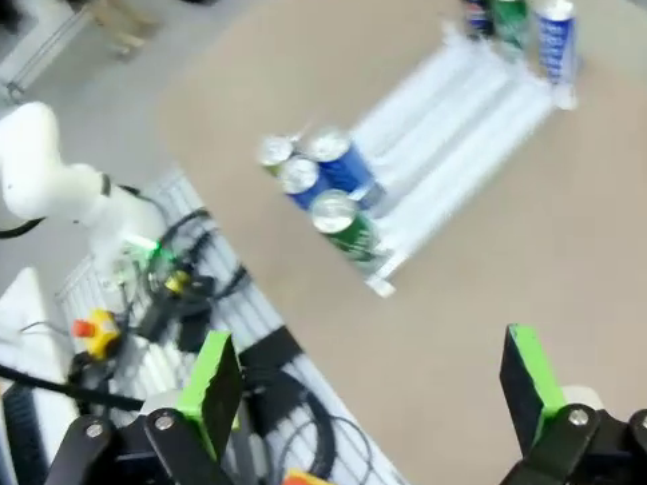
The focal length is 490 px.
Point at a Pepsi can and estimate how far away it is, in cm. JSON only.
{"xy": [302, 181], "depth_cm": 55.5}
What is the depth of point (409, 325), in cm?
57.9
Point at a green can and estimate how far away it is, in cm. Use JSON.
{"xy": [509, 7], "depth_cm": 61.9}
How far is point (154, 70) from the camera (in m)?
2.732
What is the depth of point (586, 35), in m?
1.793
